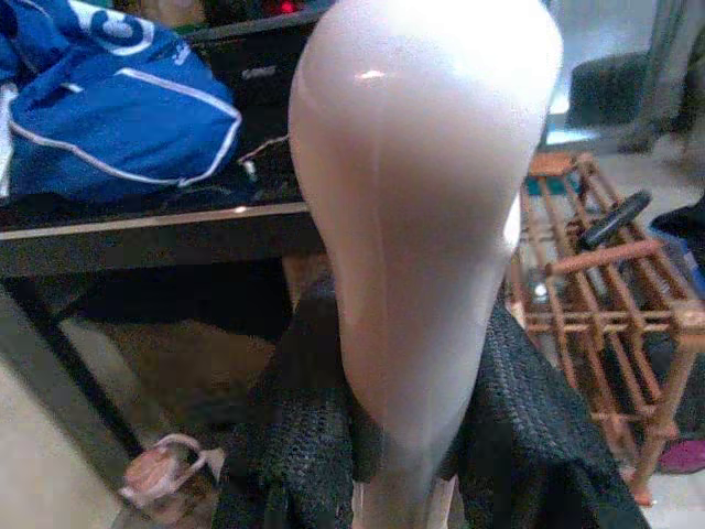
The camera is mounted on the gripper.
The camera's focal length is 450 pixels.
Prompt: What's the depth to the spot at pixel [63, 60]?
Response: Approximately 0.521 meters.

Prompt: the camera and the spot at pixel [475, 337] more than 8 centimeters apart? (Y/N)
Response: N.

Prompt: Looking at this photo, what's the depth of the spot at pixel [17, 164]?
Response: Estimated at 0.486 meters.

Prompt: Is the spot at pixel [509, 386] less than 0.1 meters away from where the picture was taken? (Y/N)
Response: Y.

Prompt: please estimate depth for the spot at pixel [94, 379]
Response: 0.769 meters, roughly.

